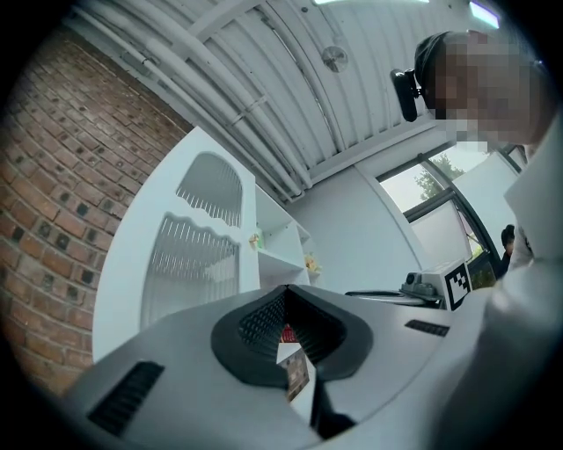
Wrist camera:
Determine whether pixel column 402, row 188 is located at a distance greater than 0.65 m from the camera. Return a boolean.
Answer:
true
